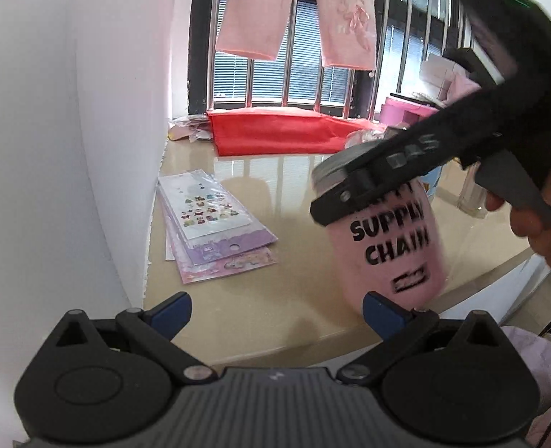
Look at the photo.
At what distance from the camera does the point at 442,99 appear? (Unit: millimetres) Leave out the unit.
860
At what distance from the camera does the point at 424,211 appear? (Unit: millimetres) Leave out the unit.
153
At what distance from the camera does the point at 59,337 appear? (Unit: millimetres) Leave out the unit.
63
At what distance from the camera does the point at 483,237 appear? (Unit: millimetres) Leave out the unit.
321
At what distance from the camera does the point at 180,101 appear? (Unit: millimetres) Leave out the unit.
860
